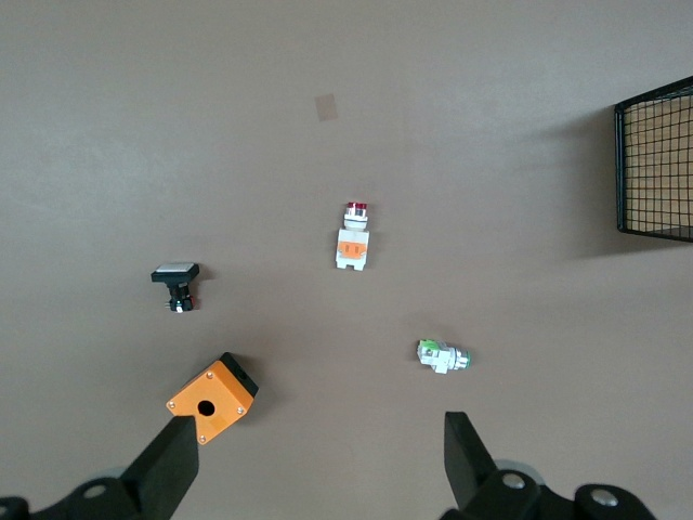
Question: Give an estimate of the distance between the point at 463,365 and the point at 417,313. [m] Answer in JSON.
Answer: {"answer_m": 0.088}

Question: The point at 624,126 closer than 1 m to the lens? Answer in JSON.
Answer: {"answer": true}

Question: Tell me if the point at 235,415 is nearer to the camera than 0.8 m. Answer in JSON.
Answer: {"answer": true}

